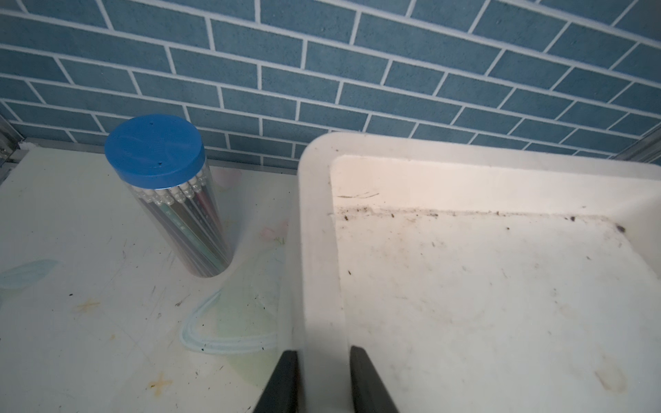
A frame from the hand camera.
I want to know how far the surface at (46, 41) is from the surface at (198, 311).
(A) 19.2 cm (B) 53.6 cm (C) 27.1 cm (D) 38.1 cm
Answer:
D
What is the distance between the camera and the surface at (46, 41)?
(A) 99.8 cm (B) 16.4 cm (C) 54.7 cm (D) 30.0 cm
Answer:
D
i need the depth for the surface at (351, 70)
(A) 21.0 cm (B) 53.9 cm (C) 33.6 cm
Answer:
C
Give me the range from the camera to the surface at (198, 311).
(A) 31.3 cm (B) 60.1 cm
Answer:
A
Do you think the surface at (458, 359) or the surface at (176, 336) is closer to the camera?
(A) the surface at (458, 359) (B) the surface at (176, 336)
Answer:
A
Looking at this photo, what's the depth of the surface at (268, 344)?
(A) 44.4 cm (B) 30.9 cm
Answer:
B
